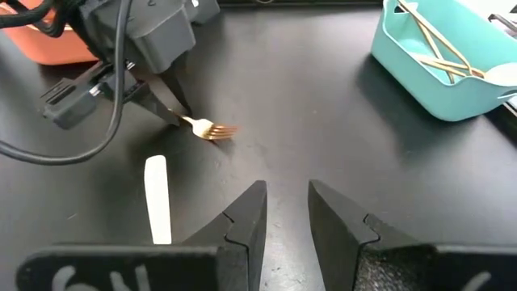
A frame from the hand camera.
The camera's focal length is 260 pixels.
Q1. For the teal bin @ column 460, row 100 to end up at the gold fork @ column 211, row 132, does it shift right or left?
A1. left

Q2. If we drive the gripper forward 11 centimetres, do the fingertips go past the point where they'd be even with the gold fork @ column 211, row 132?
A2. no

